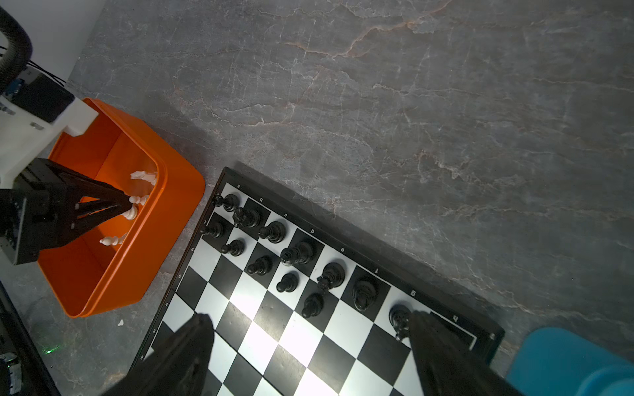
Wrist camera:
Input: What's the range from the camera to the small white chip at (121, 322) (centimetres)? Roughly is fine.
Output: 29 cm.
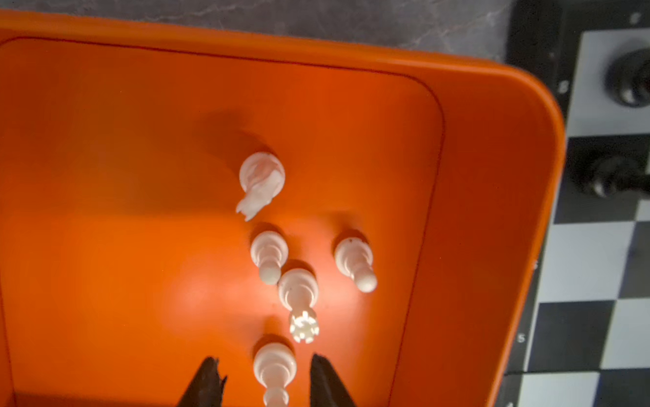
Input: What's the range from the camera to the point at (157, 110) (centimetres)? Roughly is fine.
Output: 12 cm.
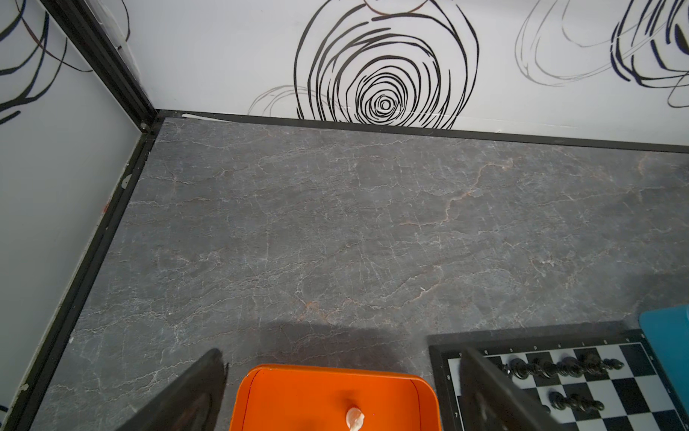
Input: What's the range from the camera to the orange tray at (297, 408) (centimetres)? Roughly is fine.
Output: 26 cm.
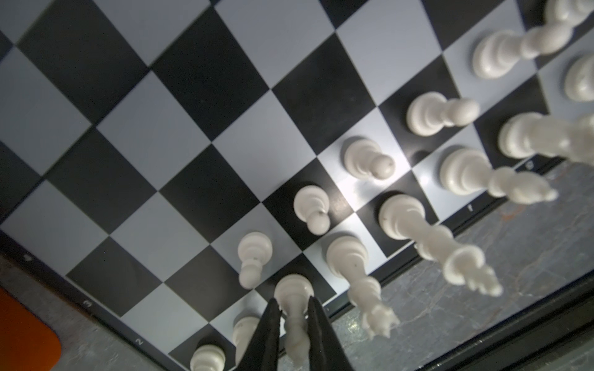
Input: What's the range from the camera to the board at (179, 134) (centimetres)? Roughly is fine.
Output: 8 cm.
